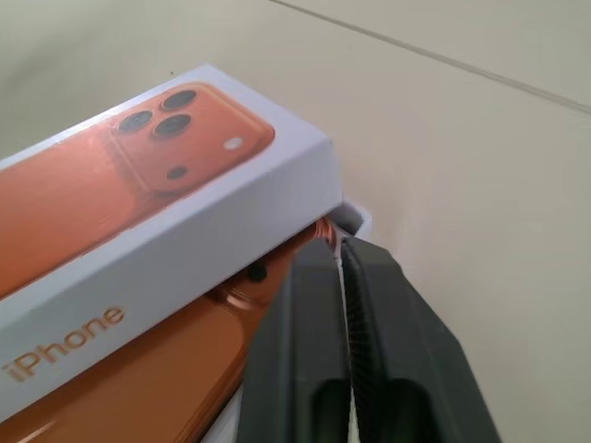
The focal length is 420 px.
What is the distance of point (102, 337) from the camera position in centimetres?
11.3

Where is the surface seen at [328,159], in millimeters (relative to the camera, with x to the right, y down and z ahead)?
(10, -19, 133)

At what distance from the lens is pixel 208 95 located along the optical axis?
15.8cm

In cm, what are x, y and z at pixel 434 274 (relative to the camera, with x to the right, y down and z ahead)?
(4.9, 1.9, 14.7)

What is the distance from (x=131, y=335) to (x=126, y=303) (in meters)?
0.01

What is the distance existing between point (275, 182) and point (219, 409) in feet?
0.21

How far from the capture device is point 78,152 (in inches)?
5.77

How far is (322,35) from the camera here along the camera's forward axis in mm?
244

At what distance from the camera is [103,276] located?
4.19 inches

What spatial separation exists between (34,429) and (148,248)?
5.6cm

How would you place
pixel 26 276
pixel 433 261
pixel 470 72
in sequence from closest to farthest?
pixel 26 276 < pixel 433 261 < pixel 470 72

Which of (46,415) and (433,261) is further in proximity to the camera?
(433,261)

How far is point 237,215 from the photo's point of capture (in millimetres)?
121

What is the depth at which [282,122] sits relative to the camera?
5.42 inches

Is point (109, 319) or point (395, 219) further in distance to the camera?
point (395, 219)

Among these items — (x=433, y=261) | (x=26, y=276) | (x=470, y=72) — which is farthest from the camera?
(x=470, y=72)

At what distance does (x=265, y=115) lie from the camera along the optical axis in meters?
0.14

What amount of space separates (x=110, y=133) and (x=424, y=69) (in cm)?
16.0

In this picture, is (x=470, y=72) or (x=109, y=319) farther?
(x=470, y=72)

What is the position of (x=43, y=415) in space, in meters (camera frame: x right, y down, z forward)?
(-0.067, 0.052, 0.111)

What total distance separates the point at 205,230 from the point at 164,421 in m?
0.05

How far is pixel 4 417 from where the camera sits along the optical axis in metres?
0.11

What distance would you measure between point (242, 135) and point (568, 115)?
0.524 ft
